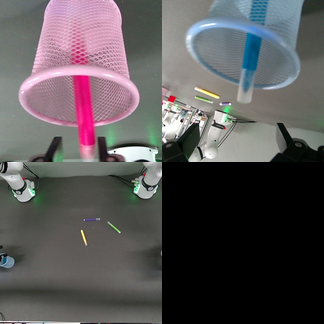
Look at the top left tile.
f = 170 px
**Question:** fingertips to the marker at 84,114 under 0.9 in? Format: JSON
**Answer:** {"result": false}

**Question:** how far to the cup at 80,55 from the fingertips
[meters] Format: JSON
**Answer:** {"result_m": 0.099}

